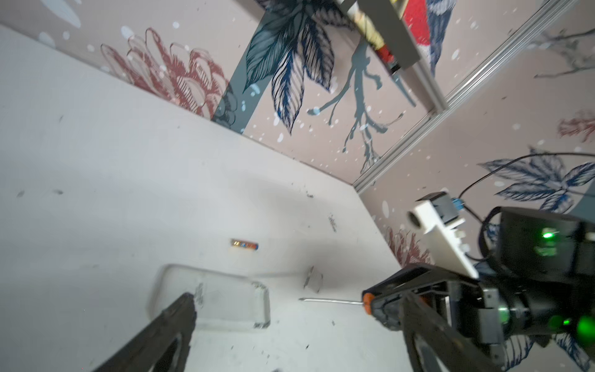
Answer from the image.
Between the point at (186, 110) and the point at (408, 61), the greater distance from the camera belongs to the point at (186, 110).
The straight-line distance between the point at (186, 110) and the point at (214, 22) is 188 mm.
The point at (503, 41) is farther from the camera than the point at (214, 22) by 238 mm.
Between the point at (375, 241) and the point at (106, 186), the distance is 659 mm.
The depth of the point at (516, 11) is 595 mm.
In this image, the depth of the point at (106, 186) is roughly 252 mm.
The estimated depth of the point at (375, 241) from the camera is 667 mm.
